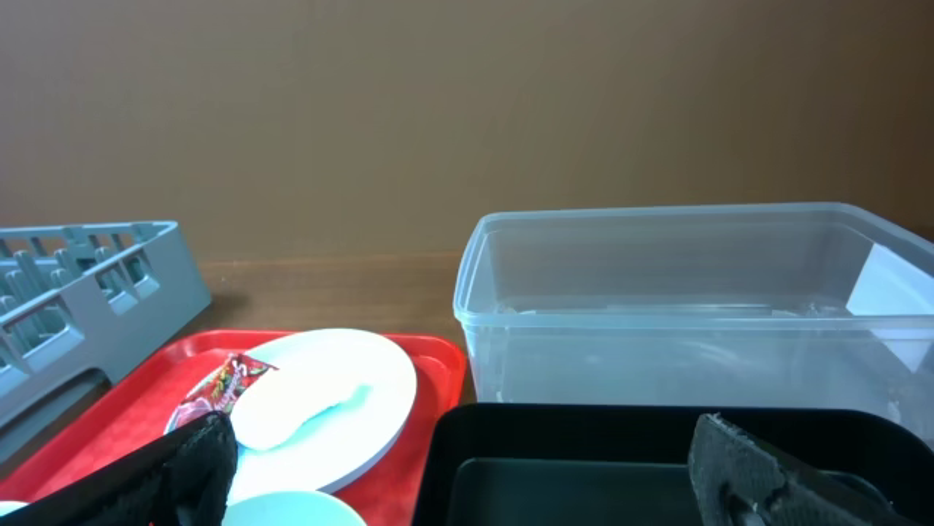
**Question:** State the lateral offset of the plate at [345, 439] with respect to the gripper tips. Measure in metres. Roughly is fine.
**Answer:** I'd say 0.09 m to the left.

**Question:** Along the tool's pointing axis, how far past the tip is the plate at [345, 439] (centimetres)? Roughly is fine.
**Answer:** 18 cm ahead.

